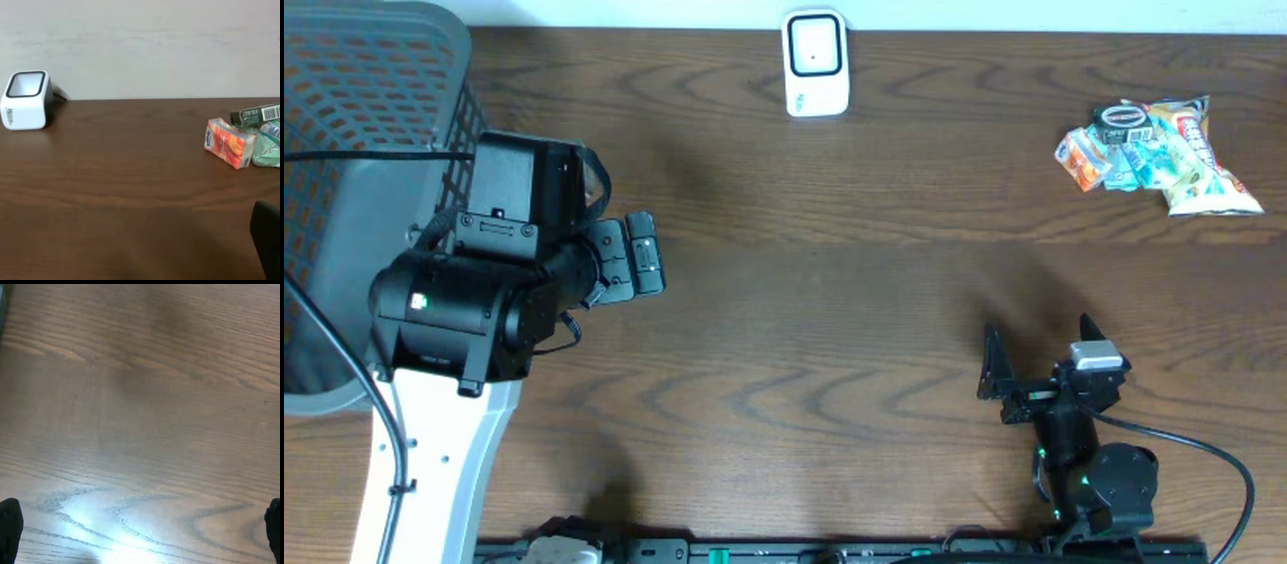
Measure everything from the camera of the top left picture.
To reach the dark green pack located at [250, 117], the hand has to go right.
The lateral offset of the barcode label located at [271, 113] from the gripper fingertips is 9.0 in to the right.
The approach-axis offset between the TCP and the dark green pack located at [250, 117] is 11.3 in.
Along the tool axis, the barcode label located at [271, 113] sits beyond the tool tip by 11.1 in.
